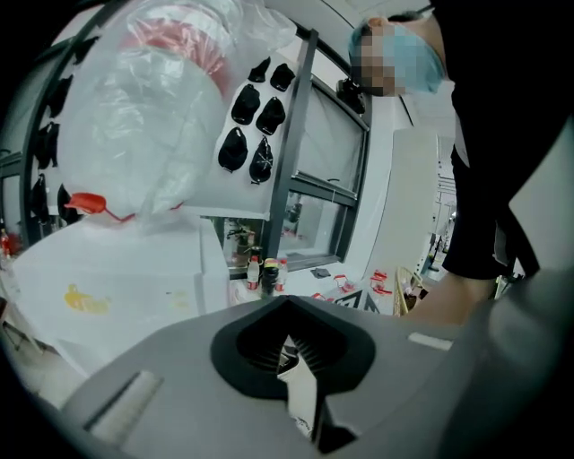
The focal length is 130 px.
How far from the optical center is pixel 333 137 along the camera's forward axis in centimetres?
93.7

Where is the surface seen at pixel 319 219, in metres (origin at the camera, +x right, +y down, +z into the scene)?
(0.305, -0.090, 1.231)

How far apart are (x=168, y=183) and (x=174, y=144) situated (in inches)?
1.82

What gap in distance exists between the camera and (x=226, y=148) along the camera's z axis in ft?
1.940

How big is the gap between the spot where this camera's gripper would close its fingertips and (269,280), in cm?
59.4

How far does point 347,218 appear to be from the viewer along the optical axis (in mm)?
1365

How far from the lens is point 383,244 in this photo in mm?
1083

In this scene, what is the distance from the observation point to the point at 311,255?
1.271 meters

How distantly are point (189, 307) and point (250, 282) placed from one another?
0.644 metres

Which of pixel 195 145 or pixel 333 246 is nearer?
pixel 195 145

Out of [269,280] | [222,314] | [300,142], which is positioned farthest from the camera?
[300,142]

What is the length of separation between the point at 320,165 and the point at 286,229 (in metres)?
0.556

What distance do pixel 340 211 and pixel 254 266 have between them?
1065 millimetres

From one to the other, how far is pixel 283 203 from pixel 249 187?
0.223m

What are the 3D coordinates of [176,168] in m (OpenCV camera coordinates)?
(-0.131, -0.072, 0.125)

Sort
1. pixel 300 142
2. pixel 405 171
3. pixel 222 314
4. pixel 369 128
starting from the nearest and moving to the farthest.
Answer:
pixel 222 314 < pixel 300 142 < pixel 405 171 < pixel 369 128

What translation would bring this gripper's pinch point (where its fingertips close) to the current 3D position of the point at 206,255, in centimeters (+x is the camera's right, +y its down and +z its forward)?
(-10.3, -2.2, 3.5)

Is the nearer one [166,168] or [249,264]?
[166,168]

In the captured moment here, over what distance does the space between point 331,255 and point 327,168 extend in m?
0.897

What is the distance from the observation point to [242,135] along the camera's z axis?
0.640 m

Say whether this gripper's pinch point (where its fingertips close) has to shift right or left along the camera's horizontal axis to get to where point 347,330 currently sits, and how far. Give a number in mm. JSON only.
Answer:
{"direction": "right", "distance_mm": 23}

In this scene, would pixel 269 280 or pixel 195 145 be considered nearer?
pixel 195 145

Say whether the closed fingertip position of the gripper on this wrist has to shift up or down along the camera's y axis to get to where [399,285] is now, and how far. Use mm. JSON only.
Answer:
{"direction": "down", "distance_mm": 151}

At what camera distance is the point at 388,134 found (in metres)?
0.990

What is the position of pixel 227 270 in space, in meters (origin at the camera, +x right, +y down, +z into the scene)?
(-0.064, 0.044, 0.134)

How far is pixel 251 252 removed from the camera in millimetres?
749

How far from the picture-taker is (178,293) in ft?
0.319
